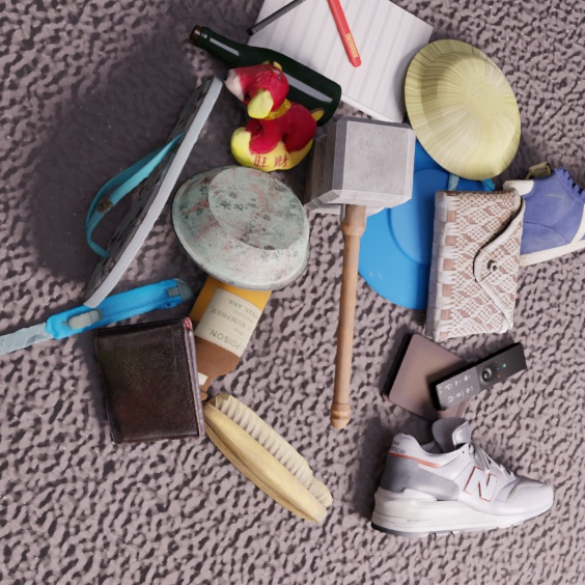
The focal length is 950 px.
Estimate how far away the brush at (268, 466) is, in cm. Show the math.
Edge pixels: (206, 402), (326, 516)
True size across the view ~ 17.7 cm
Size in the image = sqrt((326 - 206)**2 + (516 - 402)**2) = 166 px
Distance = focal length * true size / size in the image = 950 * 17.7 / 166 = 101.3 cm
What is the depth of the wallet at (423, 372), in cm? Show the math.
Edge pixels: (388, 374), (467, 405)
True size across the view ~ 10.3 cm
Size in the image = sqrt((467 - 388)**2 + (405 - 374)**2) = 85 px
Distance = focal length * true size / size in the image = 950 * 10.3 / 85 = 115.1 cm
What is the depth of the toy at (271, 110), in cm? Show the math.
Edge pixels: (273, 61), (273, 171)
True size across the view ~ 11.9 cm
Size in the image = 171 - 61 = 110 px
Distance = focal length * true size / size in the image = 950 * 11.9 / 110 = 102.8 cm
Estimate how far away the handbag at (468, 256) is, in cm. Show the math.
Edge pixels: (481, 193), (469, 336)
True size across the view ~ 17.4 cm
Size in the image = sqrt((481 - 469)**2 + (336 - 193)**2) = 144 px
Distance = focal length * true size / size in the image = 950 * 17.4 / 144 = 114.8 cm
